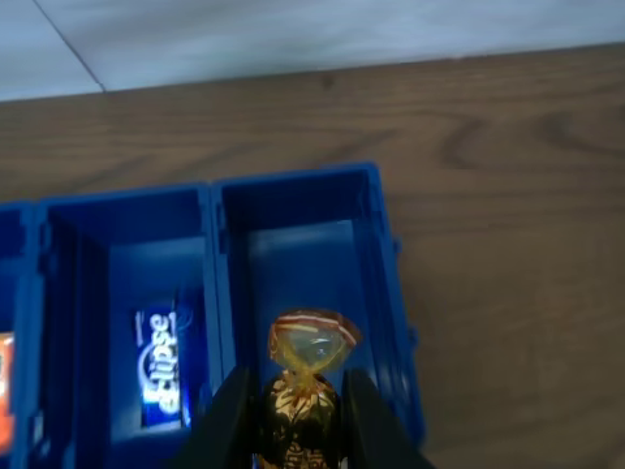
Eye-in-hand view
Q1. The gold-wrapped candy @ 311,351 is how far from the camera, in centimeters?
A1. Close to 8.8 centimeters.

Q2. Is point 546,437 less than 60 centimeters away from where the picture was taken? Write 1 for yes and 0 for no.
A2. 1

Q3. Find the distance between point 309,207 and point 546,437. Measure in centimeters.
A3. About 22.6 centimeters apart.

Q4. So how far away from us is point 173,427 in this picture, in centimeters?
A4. About 27.1 centimeters.

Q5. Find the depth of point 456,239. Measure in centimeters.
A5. 33.2 centimeters, roughly.

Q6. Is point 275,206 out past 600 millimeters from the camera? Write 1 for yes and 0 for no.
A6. 0

